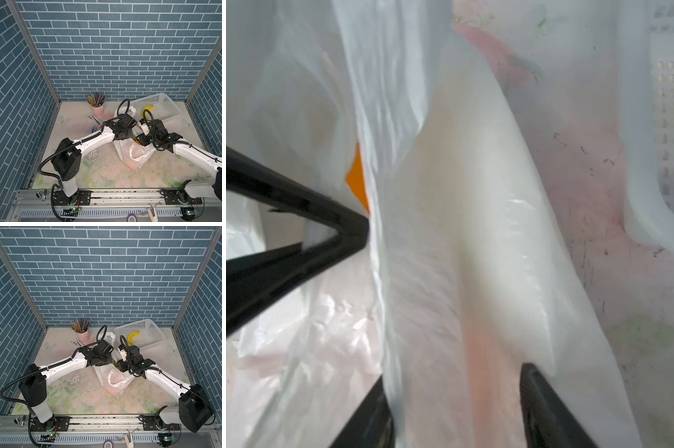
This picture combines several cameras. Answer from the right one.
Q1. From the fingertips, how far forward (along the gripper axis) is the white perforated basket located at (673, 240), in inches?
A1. About 1.8 in along the axis.

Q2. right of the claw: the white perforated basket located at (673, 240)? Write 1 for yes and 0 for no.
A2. 1

